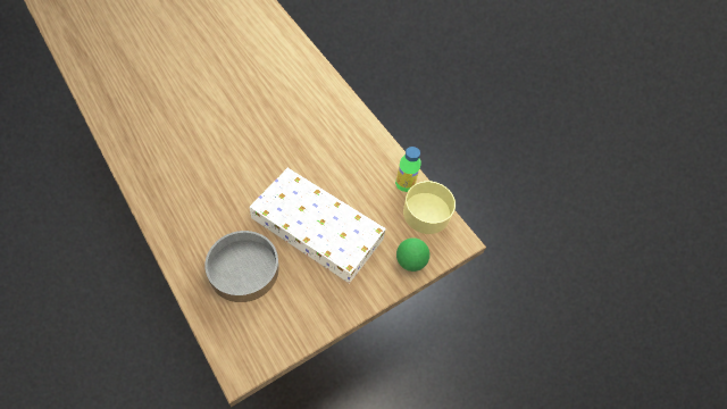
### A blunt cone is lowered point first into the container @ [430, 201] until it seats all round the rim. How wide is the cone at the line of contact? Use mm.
101

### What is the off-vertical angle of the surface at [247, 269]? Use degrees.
90

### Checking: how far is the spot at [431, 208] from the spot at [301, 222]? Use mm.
286

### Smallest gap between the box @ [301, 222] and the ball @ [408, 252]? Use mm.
40

